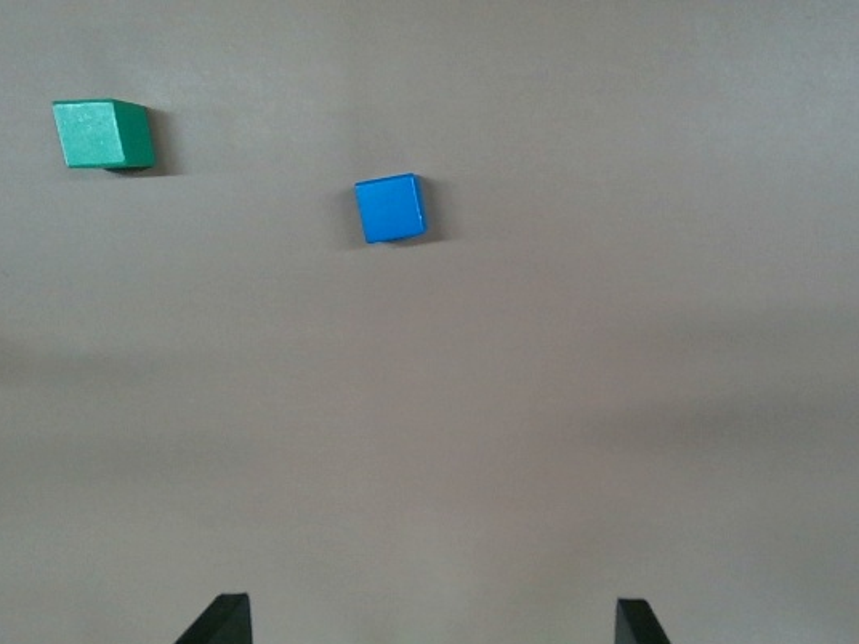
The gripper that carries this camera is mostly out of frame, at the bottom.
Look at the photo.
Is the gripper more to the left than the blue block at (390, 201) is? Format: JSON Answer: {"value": false}
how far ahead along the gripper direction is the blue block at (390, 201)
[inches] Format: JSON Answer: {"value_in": 14.8}
